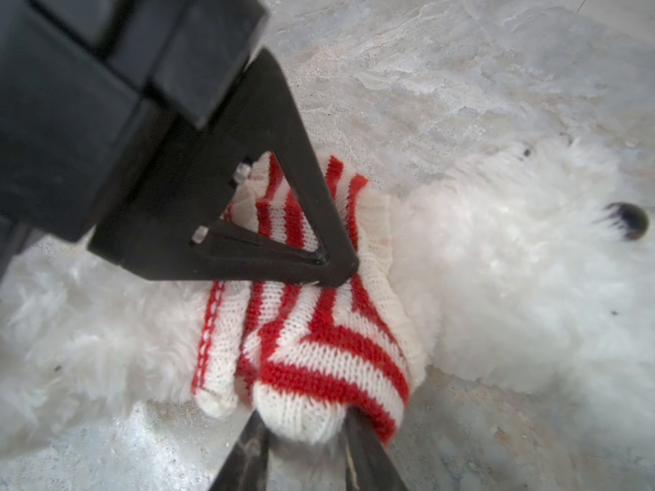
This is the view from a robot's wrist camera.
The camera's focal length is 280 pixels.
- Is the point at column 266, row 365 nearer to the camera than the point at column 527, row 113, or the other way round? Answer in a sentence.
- In the depth comparison of the point at column 527, row 113 and the point at column 266, row 365, the closer one is the point at column 266, row 365.
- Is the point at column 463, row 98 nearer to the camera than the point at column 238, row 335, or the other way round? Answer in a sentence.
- In the depth comparison of the point at column 238, row 335 and the point at column 463, row 98, the closer one is the point at column 238, row 335.
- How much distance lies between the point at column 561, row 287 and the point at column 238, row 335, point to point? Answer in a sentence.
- A string stretched from the point at column 561, row 287 to the point at column 238, row 335 would measure 12.5 cm.
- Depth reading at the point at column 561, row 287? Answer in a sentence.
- The distance between the lens and the point at column 561, row 287 is 11.4 cm.
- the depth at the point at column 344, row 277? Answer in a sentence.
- The point at column 344, row 277 has a depth from the camera of 11.4 cm.
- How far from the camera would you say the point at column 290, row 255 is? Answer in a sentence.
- The depth of the point at column 290, row 255 is 10.4 cm.
